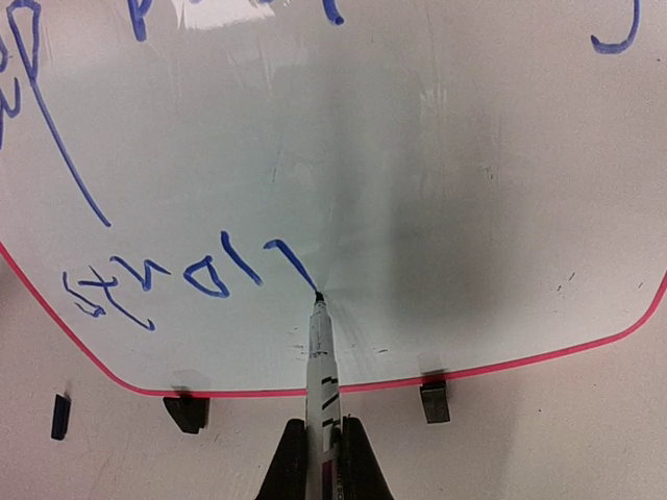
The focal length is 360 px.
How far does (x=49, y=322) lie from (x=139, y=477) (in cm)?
21.2

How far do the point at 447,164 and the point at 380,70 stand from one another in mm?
37

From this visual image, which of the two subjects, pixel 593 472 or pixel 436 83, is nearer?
pixel 436 83

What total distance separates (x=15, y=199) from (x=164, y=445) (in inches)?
7.47

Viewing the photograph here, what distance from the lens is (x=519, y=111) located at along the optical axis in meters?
0.096

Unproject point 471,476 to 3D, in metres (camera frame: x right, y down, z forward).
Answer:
(0.082, 0.127, 0.164)

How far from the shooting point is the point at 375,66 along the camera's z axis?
9.2 centimetres

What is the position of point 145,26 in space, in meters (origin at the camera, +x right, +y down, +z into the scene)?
(-0.054, -0.068, 0.085)

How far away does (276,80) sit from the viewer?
0.096 m

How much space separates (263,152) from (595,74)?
114 millimetres

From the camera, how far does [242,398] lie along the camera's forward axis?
223 millimetres

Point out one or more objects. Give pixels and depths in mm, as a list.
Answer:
- marker (320, 349): 118 mm

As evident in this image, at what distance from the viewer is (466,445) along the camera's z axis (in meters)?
0.174

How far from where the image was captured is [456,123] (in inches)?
3.98

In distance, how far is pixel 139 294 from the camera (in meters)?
0.158

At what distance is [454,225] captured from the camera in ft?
0.409

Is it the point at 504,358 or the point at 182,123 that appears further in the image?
the point at 504,358

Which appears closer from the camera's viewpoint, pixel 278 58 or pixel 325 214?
pixel 278 58
